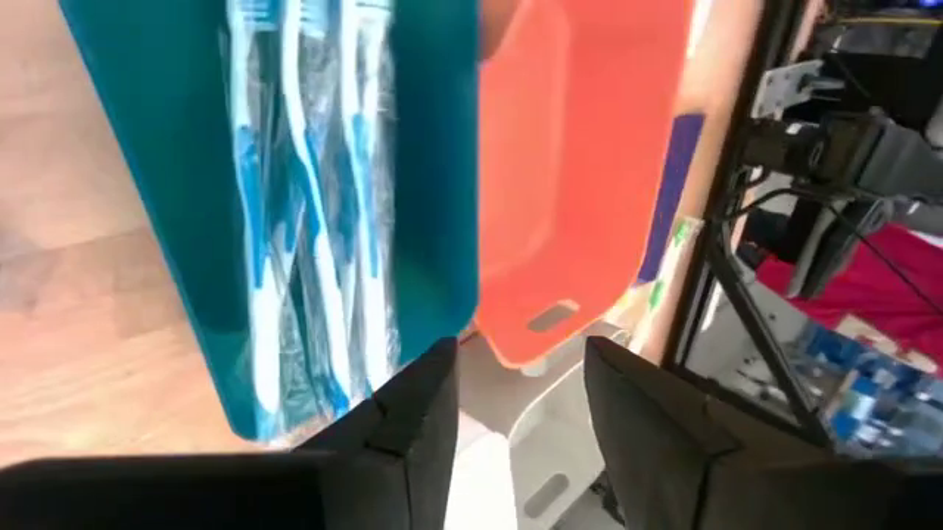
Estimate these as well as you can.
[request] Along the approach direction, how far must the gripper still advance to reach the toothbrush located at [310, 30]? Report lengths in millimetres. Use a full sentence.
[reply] Depth-wise, along the approach, the toothbrush located at [310, 30] lies in front of the fingers by 79 millimetres.
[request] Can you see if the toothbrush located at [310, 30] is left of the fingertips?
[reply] Yes.
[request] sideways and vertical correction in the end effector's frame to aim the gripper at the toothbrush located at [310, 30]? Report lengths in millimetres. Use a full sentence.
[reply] To line the gripper up with the toothbrush located at [310, 30] in its own frame, it should move 66 millimetres left and 77 millimetres up.
